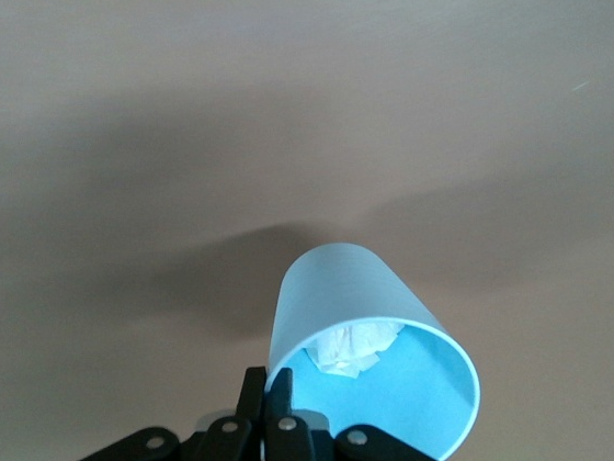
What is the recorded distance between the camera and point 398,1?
8.78 inches

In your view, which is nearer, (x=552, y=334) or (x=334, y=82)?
(x=334, y=82)

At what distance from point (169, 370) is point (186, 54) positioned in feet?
0.74

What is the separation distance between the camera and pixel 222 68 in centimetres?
23.5

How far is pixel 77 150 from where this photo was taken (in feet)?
0.83

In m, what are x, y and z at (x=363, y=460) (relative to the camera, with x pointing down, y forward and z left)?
(0.055, 0.100, -0.013)

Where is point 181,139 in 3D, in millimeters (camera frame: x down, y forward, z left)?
(-54, 251, 75)

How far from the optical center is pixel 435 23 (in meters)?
0.23

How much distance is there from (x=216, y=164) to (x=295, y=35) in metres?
0.09

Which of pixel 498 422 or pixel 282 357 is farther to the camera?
pixel 498 422

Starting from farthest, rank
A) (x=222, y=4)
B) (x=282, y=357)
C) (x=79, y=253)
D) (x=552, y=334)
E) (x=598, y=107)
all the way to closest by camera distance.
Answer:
(x=552, y=334)
(x=79, y=253)
(x=598, y=107)
(x=222, y=4)
(x=282, y=357)

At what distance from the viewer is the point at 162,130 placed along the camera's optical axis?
0.25 metres

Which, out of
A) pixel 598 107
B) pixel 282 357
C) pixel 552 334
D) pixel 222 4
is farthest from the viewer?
pixel 552 334

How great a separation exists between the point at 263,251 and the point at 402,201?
95 millimetres

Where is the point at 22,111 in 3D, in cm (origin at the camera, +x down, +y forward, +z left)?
(-6.9, 24.2, 16.6)

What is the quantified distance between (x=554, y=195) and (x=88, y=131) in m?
0.29

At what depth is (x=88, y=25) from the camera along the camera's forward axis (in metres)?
0.23

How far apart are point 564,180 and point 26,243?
34.7 centimetres

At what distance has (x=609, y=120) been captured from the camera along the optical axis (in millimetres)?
249

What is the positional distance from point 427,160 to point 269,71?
0.349ft

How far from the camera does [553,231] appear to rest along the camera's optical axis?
0.909 feet

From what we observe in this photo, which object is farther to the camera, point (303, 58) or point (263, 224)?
point (263, 224)

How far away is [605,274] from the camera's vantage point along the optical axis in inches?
11.45
